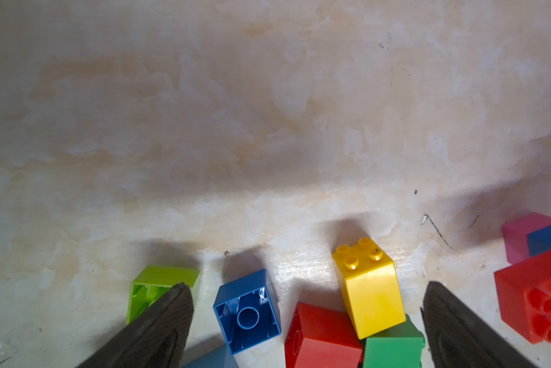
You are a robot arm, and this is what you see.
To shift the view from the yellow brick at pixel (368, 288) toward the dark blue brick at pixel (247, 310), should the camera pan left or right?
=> left
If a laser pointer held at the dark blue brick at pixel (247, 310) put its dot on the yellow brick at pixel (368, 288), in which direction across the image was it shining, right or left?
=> right
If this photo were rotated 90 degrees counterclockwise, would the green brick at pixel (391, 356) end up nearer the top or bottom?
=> top
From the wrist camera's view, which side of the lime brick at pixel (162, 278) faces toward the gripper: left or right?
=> right
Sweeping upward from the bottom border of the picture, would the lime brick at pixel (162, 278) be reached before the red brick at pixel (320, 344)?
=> no
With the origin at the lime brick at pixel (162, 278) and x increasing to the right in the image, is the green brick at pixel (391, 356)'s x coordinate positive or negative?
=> positive
